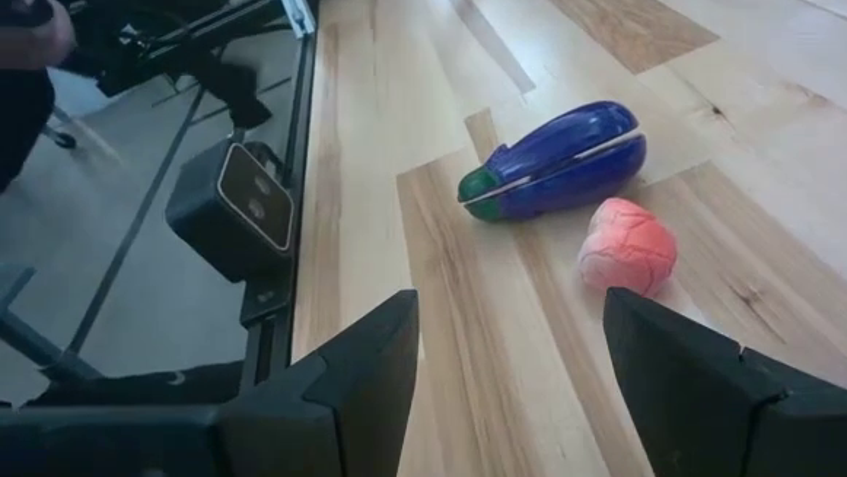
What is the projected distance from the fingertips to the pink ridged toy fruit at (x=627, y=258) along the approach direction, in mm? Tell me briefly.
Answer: 30 mm more.
